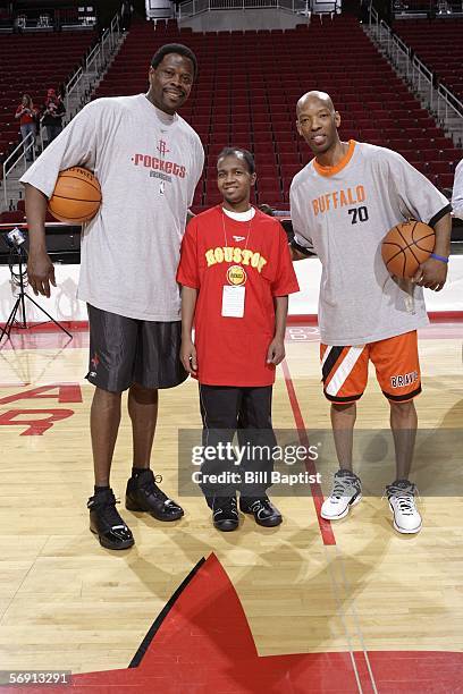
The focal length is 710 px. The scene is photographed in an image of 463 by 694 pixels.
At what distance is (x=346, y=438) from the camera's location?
2.85 meters

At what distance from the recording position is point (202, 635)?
1978 millimetres

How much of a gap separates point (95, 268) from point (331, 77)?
11.2 m

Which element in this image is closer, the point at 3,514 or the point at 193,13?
the point at 3,514

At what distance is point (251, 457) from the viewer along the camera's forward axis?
2.74 metres

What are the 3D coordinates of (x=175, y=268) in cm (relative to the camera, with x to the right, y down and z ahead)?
(-21, -29, 264)

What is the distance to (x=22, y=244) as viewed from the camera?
6094 millimetres

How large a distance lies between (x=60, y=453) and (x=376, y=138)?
8.19 meters

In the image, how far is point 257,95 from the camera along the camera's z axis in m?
12.1

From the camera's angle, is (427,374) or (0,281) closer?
(427,374)

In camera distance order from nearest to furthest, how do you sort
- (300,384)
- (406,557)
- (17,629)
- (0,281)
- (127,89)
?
(17,629) < (406,557) < (300,384) < (0,281) < (127,89)

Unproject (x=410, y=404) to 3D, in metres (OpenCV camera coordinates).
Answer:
(0.69, 0.22, 2.73)

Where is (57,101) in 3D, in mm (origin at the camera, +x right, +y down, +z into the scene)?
(-2574, -3630, 10523)

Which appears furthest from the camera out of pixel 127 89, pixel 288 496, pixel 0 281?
pixel 127 89

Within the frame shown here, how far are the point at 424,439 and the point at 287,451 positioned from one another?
714 millimetres

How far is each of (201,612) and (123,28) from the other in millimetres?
17933

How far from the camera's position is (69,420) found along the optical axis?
4.03m

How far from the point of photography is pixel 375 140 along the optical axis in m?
10.2

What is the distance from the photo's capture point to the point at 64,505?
292cm

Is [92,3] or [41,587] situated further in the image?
[92,3]

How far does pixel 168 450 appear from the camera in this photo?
3.55 m

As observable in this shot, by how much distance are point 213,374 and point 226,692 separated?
3.79 ft

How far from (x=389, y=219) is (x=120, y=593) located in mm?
1621
